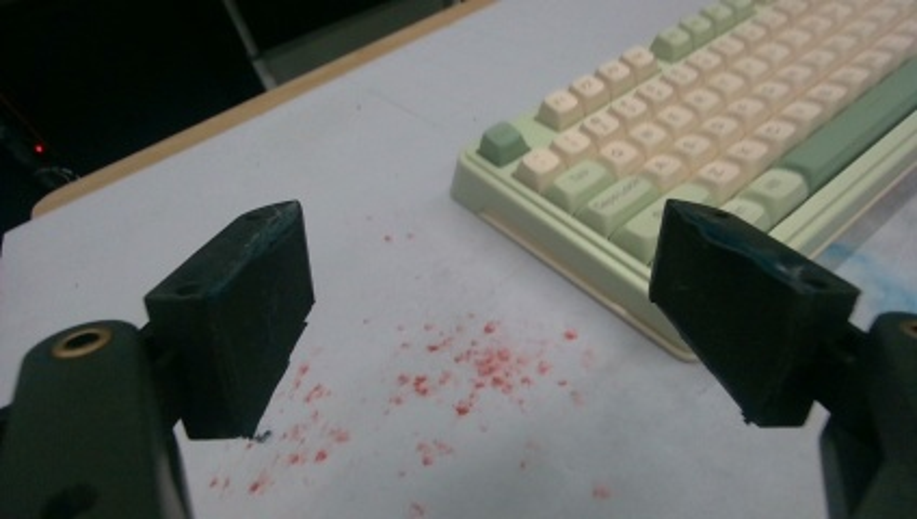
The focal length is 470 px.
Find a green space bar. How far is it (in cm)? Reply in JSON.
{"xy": [851, 132], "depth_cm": 18.0}
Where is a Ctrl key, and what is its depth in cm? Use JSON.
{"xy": [504, 145], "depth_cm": 21.2}
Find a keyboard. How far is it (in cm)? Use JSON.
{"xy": [747, 117], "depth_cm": 19.8}
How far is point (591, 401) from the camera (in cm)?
16.0
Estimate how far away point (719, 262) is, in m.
0.084
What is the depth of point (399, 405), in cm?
17.4
